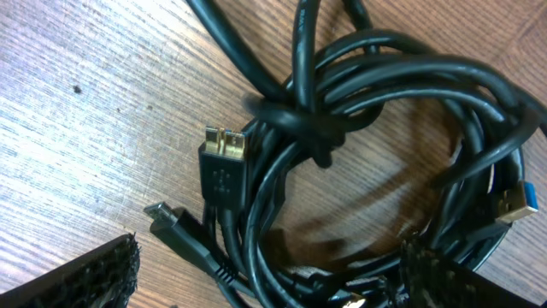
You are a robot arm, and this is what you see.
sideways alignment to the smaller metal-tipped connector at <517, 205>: 8.9 cm to the right
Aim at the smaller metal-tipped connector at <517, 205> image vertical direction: Up
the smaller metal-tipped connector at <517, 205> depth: 9.9 cm
